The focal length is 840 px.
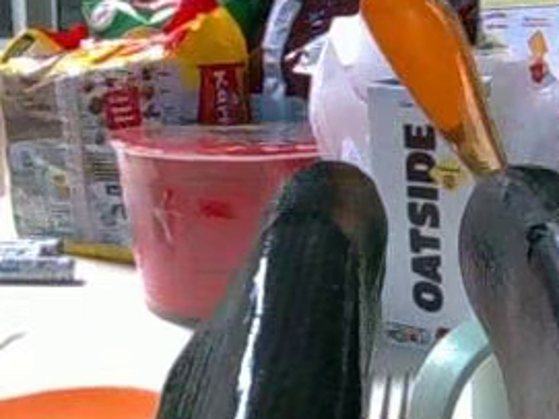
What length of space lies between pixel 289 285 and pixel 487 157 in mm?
86

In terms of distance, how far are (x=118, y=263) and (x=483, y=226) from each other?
1.399ft

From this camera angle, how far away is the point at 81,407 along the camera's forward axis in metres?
0.278

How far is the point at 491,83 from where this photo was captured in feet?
1.076

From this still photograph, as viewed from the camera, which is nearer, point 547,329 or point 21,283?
point 547,329

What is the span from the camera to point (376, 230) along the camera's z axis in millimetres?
90

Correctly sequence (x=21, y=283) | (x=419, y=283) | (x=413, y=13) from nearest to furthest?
(x=413, y=13) < (x=419, y=283) < (x=21, y=283)

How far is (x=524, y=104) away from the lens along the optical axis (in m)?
0.333

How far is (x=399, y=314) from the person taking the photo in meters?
0.353

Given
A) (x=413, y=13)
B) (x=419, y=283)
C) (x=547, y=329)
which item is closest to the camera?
(x=547, y=329)

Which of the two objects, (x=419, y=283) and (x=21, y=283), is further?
(x=21, y=283)

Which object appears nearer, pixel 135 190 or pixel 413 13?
pixel 413 13

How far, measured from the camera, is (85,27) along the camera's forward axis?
1.839 feet

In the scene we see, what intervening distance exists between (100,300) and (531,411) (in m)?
0.382

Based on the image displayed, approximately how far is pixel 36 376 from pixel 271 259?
297mm

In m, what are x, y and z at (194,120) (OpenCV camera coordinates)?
(-0.048, -0.052, 0.485)

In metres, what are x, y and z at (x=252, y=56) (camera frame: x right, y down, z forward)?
(-0.017, -0.098, 0.532)

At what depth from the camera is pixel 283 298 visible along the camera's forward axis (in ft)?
0.229

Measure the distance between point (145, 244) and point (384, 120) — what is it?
0.140 m

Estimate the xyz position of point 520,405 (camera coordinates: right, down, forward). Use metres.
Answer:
(0.024, 0.019, 0.081)

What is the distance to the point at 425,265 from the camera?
338 mm

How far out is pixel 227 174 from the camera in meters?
0.369

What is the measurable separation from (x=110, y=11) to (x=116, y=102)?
149mm
